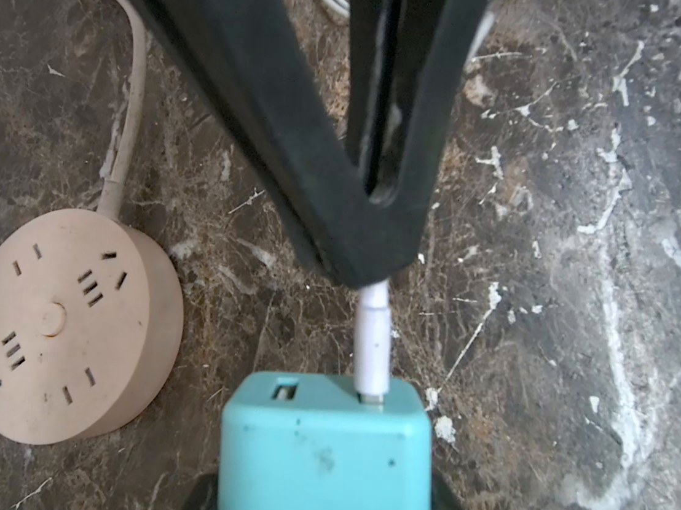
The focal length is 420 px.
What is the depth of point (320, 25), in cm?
22.7
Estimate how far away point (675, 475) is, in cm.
15.1
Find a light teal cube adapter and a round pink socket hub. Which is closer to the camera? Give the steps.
Light teal cube adapter: pixel (324, 444), depth ~ 7.5 cm
Round pink socket hub: pixel (66, 331), depth ~ 18.6 cm
Depths: 7.5 < 18.6
Closer: light teal cube adapter
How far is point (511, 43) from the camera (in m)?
0.201
